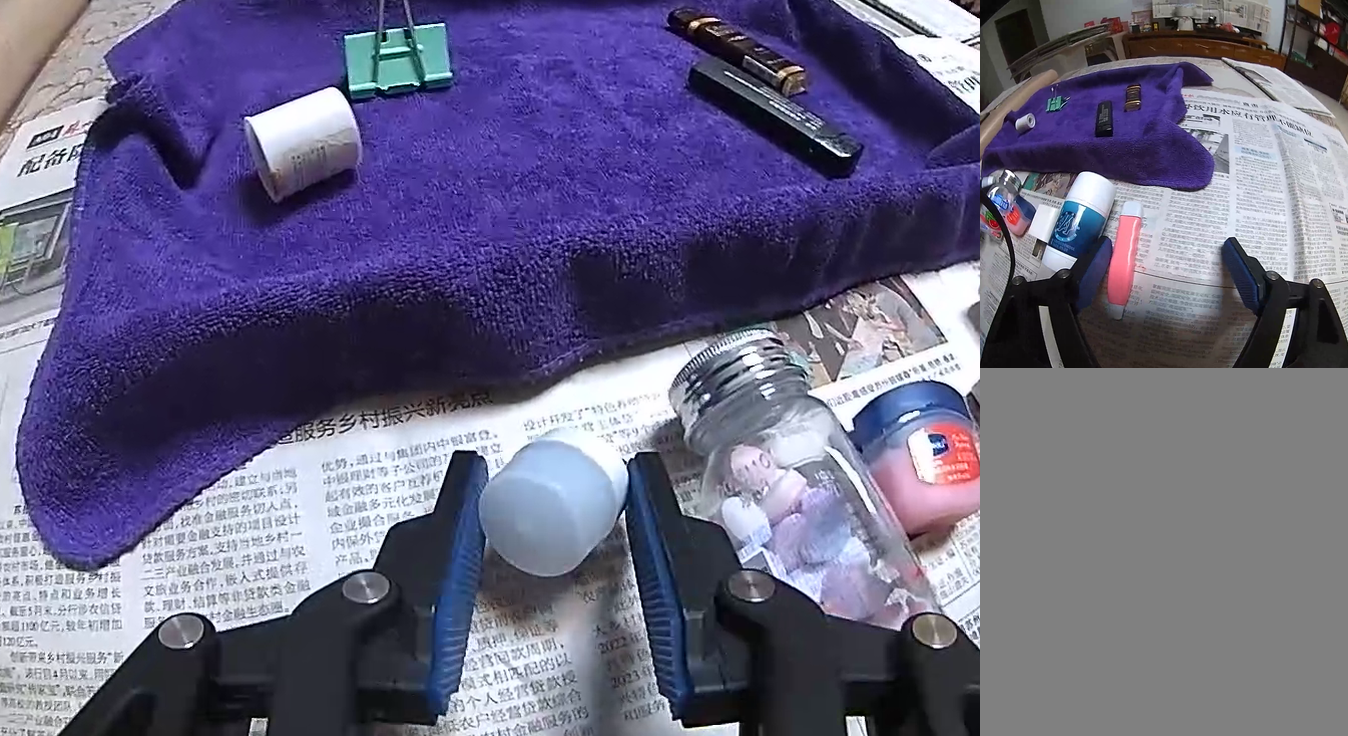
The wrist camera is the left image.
[INFO] the black stick at pixel (774, 117) distance to camera (cm): 22.8
[INFO] closer: the green binder clip at pixel (398, 65) or the small pale-blue capped bottle at pixel (550, 507): small pale-blue capped bottle
